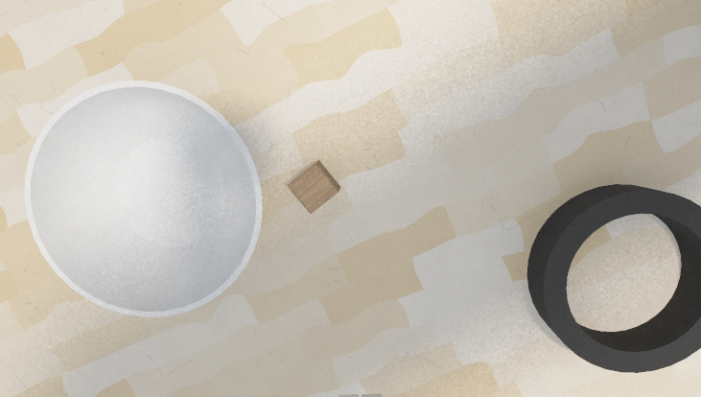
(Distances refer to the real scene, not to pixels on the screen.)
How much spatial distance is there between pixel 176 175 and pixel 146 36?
78 mm

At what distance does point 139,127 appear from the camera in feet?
0.814

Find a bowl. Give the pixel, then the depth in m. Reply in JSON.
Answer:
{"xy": [143, 198], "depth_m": 0.260}

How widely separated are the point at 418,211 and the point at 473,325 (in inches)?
3.02

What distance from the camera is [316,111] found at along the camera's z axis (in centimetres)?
25.4

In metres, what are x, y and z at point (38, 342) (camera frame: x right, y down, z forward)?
(-0.191, 0.088, 0.281)

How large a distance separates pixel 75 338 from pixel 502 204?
0.882 feet

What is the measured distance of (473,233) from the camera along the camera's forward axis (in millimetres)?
263

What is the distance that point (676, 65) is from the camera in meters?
0.245

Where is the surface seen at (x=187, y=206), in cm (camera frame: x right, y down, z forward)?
(-9.3, 0.5, 26.0)

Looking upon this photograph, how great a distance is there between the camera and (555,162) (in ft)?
0.836

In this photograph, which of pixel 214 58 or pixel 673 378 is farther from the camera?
pixel 673 378

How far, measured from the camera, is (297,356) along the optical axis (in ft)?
0.911

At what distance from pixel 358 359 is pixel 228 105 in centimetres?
16.8

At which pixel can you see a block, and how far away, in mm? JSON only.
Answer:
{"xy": [315, 187], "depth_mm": 241}

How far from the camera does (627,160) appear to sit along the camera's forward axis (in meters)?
0.253

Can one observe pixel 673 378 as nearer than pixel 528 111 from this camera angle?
No

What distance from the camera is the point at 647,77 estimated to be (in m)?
0.246
